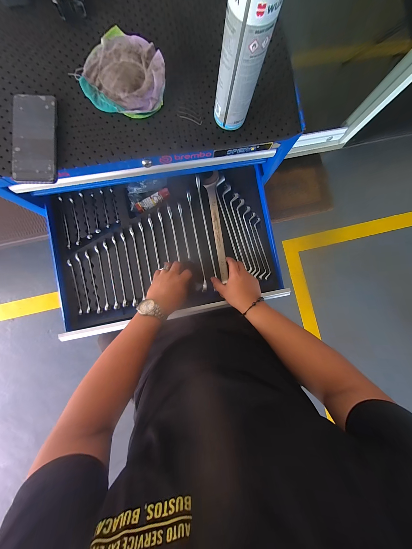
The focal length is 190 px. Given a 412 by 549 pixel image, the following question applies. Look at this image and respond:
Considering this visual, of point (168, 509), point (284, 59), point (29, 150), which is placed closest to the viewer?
point (168, 509)

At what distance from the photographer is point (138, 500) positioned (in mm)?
174

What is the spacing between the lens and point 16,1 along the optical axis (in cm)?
35.5

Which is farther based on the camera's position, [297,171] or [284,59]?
[297,171]

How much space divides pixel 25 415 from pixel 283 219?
2.319 m

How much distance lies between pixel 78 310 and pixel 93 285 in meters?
0.077

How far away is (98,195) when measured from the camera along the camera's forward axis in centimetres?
51.7

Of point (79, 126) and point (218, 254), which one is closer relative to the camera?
point (79, 126)

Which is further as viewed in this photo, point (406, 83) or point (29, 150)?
point (406, 83)

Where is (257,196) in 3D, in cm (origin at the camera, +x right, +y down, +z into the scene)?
(15.1, -23.1, 55.9)

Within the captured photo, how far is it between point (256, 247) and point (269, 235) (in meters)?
0.050

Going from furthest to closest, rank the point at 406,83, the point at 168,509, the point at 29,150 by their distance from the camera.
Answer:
the point at 406,83 → the point at 29,150 → the point at 168,509

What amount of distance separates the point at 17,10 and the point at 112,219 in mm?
402

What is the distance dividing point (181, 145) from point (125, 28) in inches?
10.04

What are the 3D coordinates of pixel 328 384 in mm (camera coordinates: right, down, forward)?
(218, 196, 337)

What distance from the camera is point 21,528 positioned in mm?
194

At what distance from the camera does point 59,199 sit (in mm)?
506

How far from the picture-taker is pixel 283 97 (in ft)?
1.299

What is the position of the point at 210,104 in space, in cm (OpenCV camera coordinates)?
(0.9, -34.7, 38.7)

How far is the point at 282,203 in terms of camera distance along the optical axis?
1.419 metres

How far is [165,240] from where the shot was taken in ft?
1.738

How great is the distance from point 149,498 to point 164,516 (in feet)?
0.069

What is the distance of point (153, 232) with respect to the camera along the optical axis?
1.723 ft
